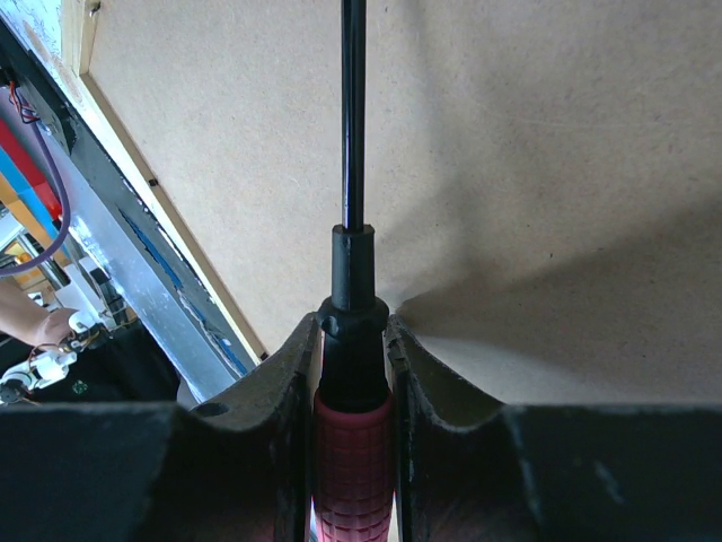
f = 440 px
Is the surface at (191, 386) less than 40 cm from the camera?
nope
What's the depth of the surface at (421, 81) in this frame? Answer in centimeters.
roughly 9.1 cm
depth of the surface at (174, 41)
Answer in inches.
roughly 6.1 in
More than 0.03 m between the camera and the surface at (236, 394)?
yep
